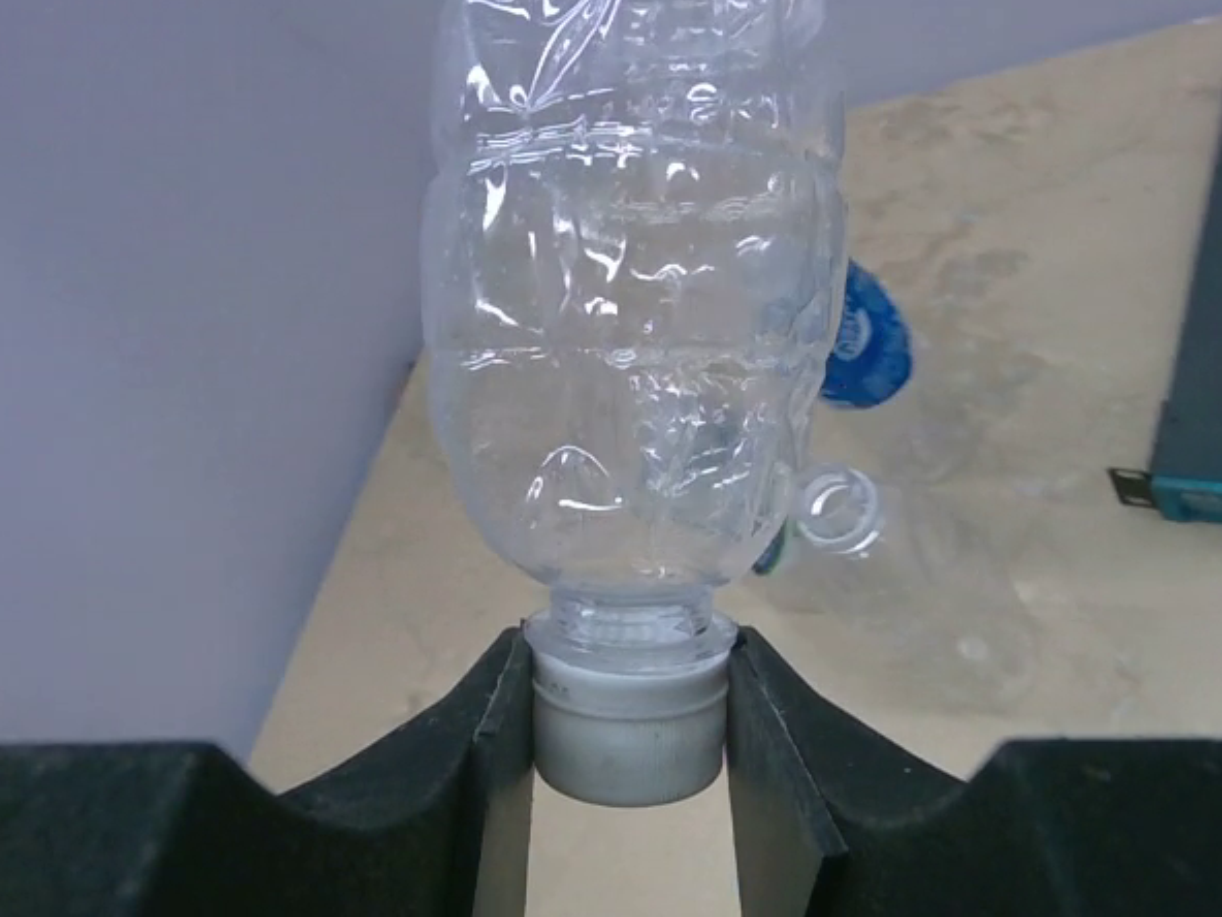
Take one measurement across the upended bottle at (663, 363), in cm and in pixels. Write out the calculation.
Real size ≈ 5.2 cm
Edges: (430, 368), (825, 361)
Apparent size = sqrt((825 - 430)^2 + (368 - 361)^2) = 395 px
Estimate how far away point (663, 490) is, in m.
0.111
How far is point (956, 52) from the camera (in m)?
0.674
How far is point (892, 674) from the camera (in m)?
0.497
